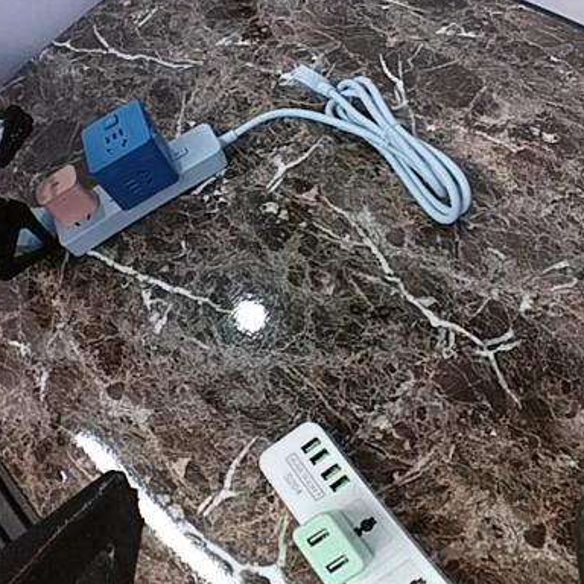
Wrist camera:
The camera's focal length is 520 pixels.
> To make the plug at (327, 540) bump the blue cube socket by a sideways shove, should the shove go leftward or rightward, as the camera sees it?
leftward
> If I tell a helper to swap the blue cube socket with the plug, in which direction would they carry the blue cube socket across the image, left or right?
right
> In a depth map from this camera where larger values mean farther, would the blue cube socket have a larger value than the plug?
yes
> Does the plug fail to be farther from the lens than the blue cube socket?
yes
